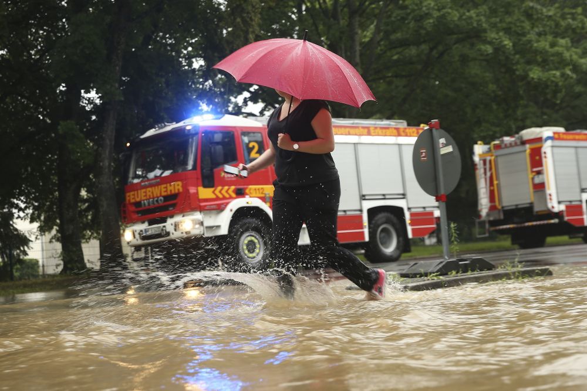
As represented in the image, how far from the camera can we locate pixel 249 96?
904 inches

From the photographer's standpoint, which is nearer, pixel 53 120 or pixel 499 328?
pixel 499 328

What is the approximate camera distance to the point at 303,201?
18.5ft

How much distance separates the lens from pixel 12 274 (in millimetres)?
22594

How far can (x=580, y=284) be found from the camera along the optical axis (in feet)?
21.6

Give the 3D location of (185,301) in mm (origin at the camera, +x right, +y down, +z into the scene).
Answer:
(-980, 967, 6953)

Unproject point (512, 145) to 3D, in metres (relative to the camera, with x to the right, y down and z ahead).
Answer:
(5.88, -1.34, 20.55)

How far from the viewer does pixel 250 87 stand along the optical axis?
894 inches

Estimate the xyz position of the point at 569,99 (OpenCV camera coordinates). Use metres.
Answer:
(10.77, -3.75, 29.80)

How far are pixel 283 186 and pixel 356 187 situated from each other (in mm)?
10464

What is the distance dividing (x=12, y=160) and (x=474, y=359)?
746 inches

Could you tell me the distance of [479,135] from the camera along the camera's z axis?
24.7 m

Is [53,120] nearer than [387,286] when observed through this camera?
No

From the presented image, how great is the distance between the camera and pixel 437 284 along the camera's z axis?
7.15 metres

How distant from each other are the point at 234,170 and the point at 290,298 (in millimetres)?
1057

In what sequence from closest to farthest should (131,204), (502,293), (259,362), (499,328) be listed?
(259,362) → (499,328) → (502,293) → (131,204)

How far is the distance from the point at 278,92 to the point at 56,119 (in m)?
14.8

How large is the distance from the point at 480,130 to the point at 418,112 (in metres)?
2.76

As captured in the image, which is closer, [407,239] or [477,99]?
[407,239]

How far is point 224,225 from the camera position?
1298 centimetres

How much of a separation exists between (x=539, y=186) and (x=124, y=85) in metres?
11.0

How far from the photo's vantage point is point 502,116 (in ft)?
80.5

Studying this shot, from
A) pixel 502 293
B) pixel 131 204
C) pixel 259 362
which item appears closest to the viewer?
pixel 259 362
